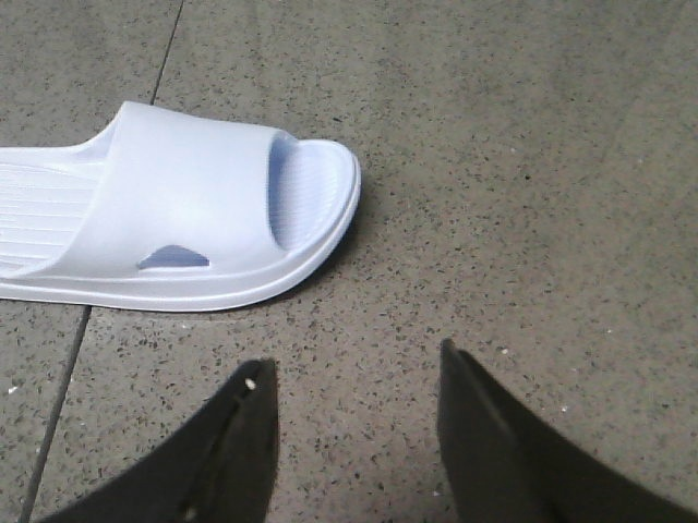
Query: How big is the sideways gap from the hand to the slipper @ [176, 211], and which way, in cm? Just the number. Positive means right.
Result: -8.1
Query: Distance the end effector must still advance to draw even with the slipper @ [176, 211], in cm? Just the number.
Result: 13.7
